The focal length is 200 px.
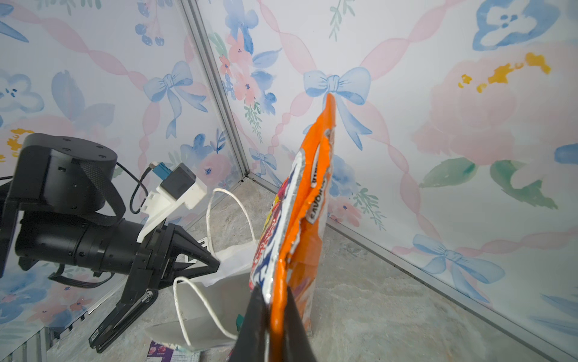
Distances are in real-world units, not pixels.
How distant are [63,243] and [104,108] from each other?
394 mm

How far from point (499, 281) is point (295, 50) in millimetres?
576

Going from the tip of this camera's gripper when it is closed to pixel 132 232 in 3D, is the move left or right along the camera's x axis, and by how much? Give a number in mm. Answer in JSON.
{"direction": "left", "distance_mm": 169}

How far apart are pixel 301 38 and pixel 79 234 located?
44.5 centimetres

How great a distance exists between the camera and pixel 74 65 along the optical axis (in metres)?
0.42

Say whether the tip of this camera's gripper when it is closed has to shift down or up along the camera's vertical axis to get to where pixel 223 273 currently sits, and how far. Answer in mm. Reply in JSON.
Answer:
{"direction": "down", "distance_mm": 78}

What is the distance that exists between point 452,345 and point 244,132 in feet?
2.38

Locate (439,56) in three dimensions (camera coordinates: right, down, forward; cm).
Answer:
(22.4, -15.8, 27.3)

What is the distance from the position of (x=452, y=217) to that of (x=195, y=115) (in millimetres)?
700

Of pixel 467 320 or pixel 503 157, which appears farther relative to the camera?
pixel 467 320

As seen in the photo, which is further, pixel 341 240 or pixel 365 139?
pixel 341 240

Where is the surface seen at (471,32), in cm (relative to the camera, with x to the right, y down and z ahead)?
(23.8, -16.6, 24.3)

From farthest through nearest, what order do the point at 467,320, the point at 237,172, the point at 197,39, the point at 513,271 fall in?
the point at 237,172, the point at 197,39, the point at 467,320, the point at 513,271

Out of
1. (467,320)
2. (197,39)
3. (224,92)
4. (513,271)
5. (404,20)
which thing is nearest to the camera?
(404,20)

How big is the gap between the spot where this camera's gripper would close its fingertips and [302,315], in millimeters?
26

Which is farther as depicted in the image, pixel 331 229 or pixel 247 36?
pixel 331 229

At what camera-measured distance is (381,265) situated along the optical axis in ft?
1.65

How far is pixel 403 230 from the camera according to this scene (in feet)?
1.55

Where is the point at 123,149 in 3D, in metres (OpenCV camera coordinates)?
(-0.399, -0.079, 0.539)

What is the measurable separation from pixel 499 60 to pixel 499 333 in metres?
0.46

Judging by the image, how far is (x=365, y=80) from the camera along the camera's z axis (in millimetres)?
355

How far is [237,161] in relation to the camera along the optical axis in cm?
83.6

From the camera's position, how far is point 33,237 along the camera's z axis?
20.1 centimetres

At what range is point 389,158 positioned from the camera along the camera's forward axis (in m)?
0.40

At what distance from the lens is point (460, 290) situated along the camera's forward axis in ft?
1.49

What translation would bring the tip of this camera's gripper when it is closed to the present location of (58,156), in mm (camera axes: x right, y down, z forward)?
(-197, -72, 92)

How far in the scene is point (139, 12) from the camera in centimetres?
47.3
